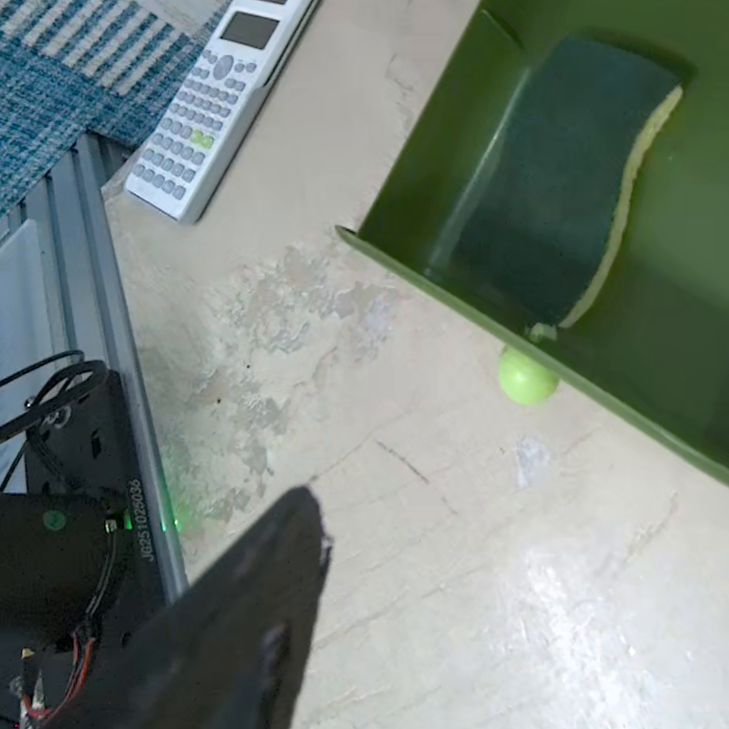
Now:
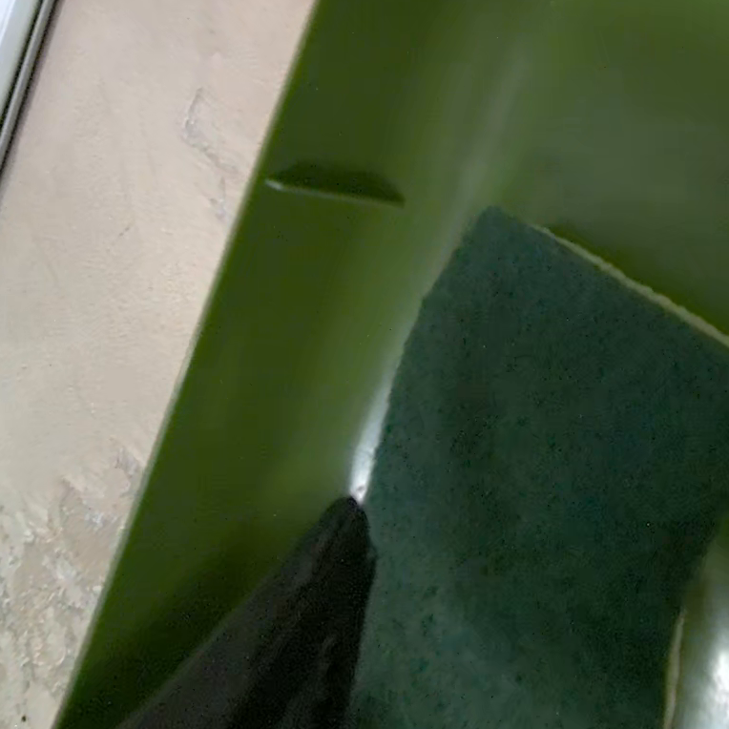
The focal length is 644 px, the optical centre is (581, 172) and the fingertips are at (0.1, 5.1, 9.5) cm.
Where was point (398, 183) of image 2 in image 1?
[522, 38]
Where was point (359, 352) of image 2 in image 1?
[494, 107]
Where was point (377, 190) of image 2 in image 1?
[516, 37]
